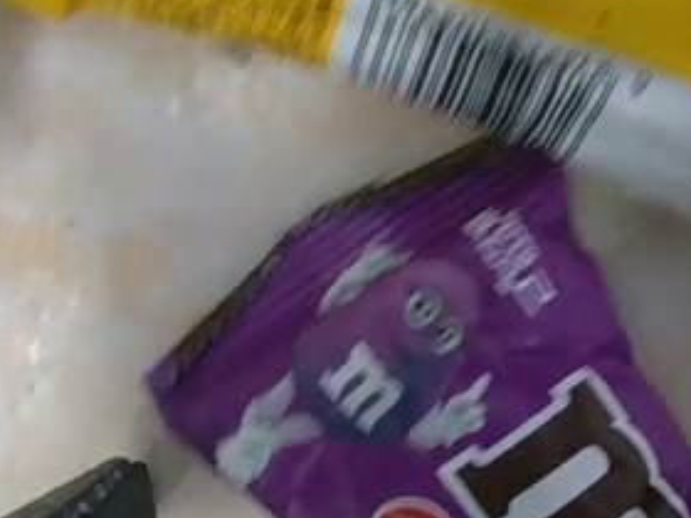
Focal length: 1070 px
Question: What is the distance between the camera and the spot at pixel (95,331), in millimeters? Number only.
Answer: 149

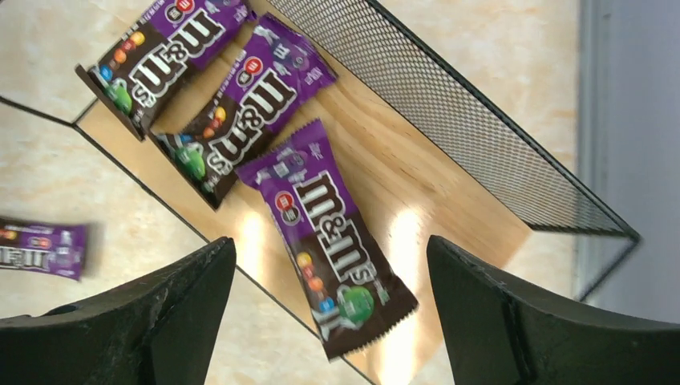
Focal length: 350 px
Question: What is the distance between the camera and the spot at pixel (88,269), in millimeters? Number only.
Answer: 394

